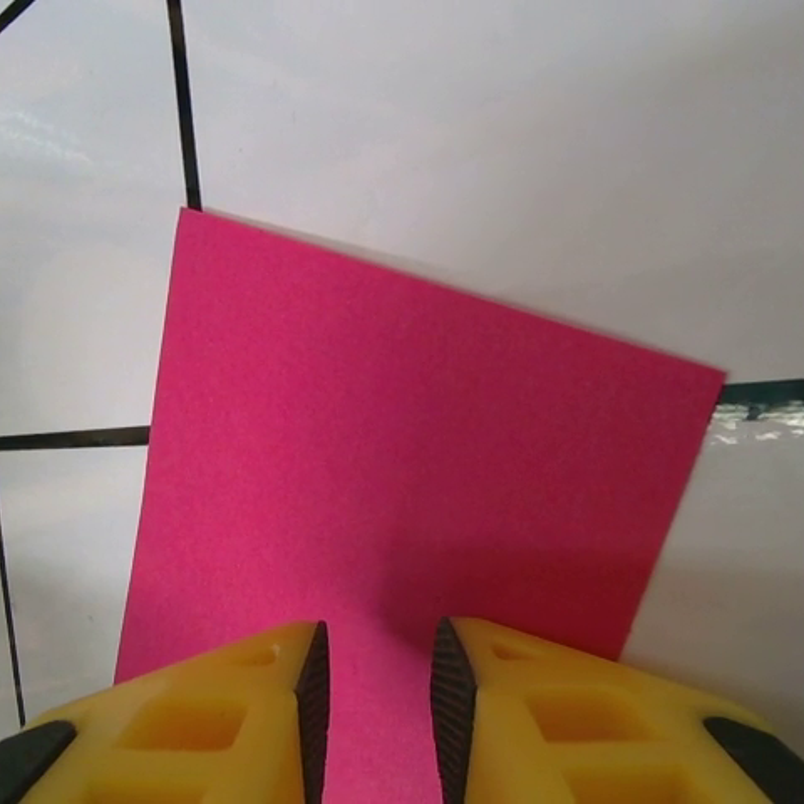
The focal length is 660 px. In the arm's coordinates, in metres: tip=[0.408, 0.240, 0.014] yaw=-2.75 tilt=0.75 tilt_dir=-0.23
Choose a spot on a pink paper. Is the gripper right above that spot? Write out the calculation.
Pink paper: at (391, 451)
Spot straight below the gripper: (412, 639)
Error right in the image ~ -0.002 m
Error up in the image ~ 0.028 m
Image right, in the arm's axes = (cos(yaw), sin(yaw)) = (cos(-2.75), sin(-2.75)) = (-0.924, -0.382)
Image up, in the arm's axes = (-sin(yaw), cos(yaw)) = (0.382, -0.924)
Move = error right * image right + error up * image up = -0.002 * (-0.924, -0.382) + 0.028 * (0.382, -0.924) = (0.013, -0.025) m
New position = tip + move = (0.408, 0.240) + (0.013, -0.025) = (0.421, 0.215) m
Distance to move = sqrt(0.013**2 + (-0.025)**2) = 0.028 m
Lined up (within 0.02 m)? 0.028 >= 0.02, so no
